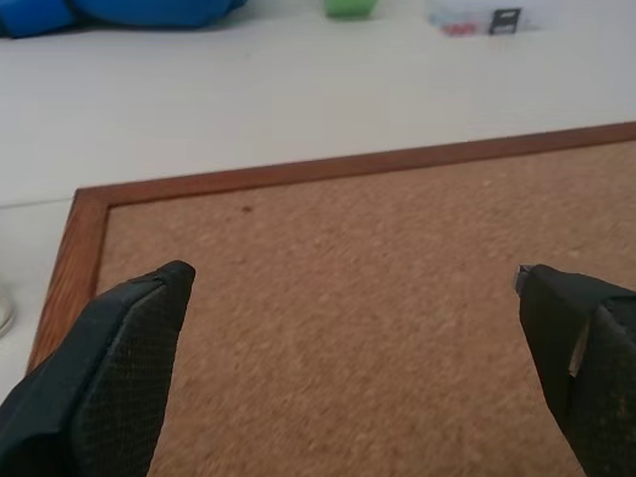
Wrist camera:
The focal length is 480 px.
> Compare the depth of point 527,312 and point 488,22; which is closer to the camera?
point 527,312
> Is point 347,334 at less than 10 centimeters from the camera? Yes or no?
no
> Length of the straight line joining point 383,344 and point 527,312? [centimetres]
7.9 centimeters
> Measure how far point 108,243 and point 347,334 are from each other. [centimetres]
11.5 centimeters
